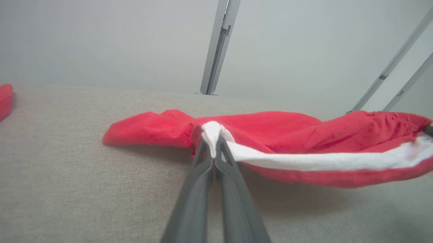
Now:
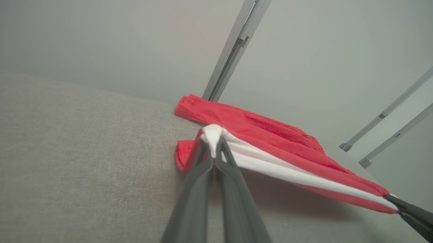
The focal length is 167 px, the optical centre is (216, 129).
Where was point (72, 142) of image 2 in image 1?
[106, 113]
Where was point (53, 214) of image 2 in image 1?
[103, 145]
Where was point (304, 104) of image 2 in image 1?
[298, 77]
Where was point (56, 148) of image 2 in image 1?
[97, 116]
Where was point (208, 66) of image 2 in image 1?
[201, 58]
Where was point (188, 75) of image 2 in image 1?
[185, 69]
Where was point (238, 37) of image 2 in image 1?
[222, 27]
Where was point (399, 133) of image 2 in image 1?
[402, 91]
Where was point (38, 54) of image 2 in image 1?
[63, 72]
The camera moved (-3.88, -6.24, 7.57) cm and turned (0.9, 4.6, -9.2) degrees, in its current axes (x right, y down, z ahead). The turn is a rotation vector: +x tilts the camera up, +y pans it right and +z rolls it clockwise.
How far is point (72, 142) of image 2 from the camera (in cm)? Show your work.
Same point in image 1: (106, 113)
Lens distortion: small
Corrected for the turn = (106, 113) rotated by (-0.9, -4.6, 9.2) degrees = (90, 95)
Shift in y = 95 − 142 = -47 px
Pixels from centre = 95 − 129 = -34 px
Depth = (focal length × move down − pixels from centre × move ahead) ÷ shift = (167 × (-6.24) − (-34) × 7.57) ÷ (-47) = (-1042.08 − (-257.38)) ÷ (-47) = -784.7 ÷ (-47) = 16.7 cm
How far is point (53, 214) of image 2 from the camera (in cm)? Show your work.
Same point in image 1: (103, 145)
Lens distortion: too large to triangulate
Estimated depth ≈ 11.4 cm
